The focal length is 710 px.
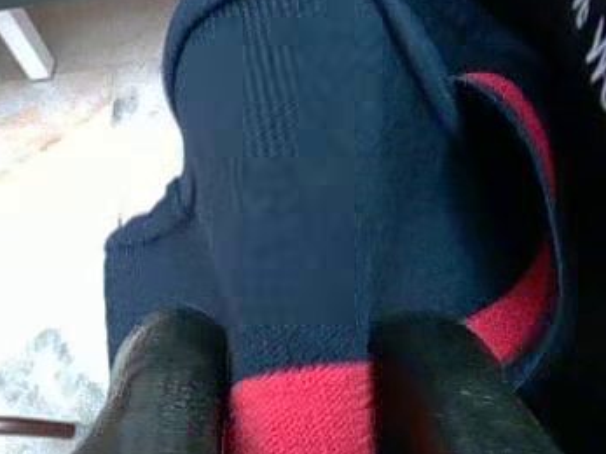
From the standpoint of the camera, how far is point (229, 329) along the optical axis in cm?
8.1

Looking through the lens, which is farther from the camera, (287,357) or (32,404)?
(32,404)

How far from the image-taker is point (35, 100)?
107.0cm

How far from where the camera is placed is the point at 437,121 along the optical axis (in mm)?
116

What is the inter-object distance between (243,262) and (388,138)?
0.027 m

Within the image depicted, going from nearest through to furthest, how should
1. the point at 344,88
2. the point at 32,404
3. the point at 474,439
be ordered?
the point at 474,439 → the point at 344,88 → the point at 32,404

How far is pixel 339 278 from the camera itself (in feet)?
0.260

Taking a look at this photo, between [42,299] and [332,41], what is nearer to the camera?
[332,41]

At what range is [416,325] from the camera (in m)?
0.085

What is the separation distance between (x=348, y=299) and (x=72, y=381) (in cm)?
82.5

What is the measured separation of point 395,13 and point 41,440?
0.821 m

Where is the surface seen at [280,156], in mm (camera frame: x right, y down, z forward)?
(-3, -8, 83)

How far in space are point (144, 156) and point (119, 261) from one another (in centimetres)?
87.1

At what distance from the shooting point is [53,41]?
1.126m

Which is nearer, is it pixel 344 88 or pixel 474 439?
pixel 474 439

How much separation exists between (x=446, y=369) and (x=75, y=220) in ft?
3.049

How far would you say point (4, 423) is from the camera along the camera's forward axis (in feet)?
2.428

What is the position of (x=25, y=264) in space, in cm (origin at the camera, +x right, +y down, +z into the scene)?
(-37.4, 5.0, 92.3)

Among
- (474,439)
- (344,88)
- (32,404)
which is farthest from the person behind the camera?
(32,404)

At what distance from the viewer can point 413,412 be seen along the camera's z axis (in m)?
0.073

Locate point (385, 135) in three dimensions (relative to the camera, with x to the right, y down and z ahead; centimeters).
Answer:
(1.0, -1.1, 9.1)

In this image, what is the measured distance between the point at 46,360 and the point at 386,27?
33.34 inches

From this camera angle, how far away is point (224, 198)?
0.086 meters
